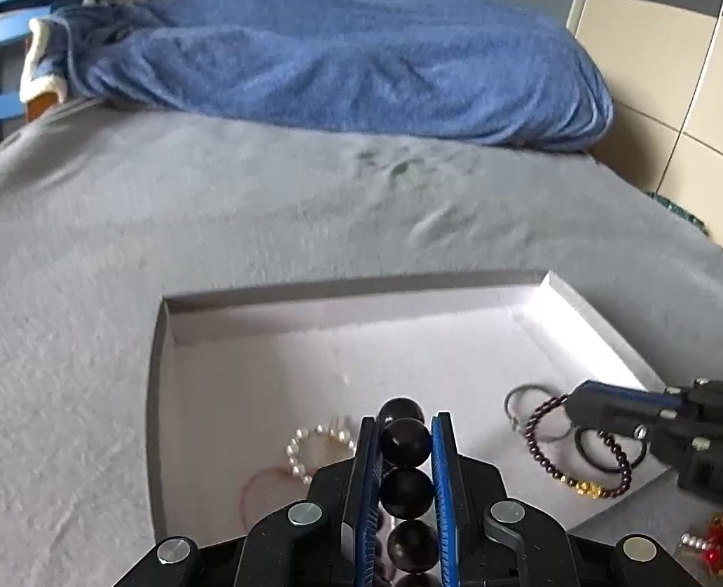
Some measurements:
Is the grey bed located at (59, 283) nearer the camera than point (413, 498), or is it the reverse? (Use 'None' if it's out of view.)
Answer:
point (413, 498)
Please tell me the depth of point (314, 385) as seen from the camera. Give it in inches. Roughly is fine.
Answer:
10 inches
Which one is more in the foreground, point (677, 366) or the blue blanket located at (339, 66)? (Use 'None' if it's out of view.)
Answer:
point (677, 366)
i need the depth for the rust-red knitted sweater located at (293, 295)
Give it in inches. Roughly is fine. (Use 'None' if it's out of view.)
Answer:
None
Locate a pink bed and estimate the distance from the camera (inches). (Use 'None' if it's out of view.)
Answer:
None
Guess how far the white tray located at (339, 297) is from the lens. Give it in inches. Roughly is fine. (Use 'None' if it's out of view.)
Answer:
11 inches
